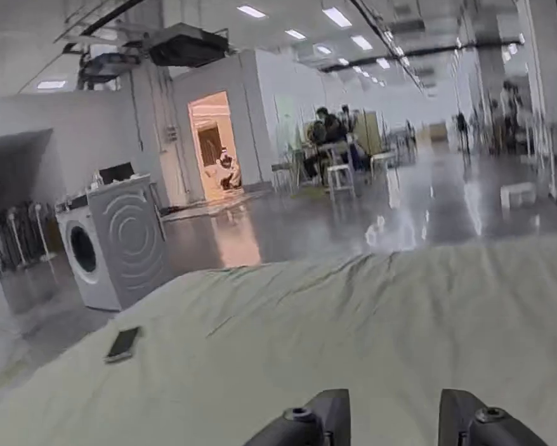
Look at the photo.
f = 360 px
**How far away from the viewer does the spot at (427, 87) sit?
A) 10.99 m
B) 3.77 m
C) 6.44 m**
C

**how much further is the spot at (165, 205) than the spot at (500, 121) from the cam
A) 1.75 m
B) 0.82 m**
A

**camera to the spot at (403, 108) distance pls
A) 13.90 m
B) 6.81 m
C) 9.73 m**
B

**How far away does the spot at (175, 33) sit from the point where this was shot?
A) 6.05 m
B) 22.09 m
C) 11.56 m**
A

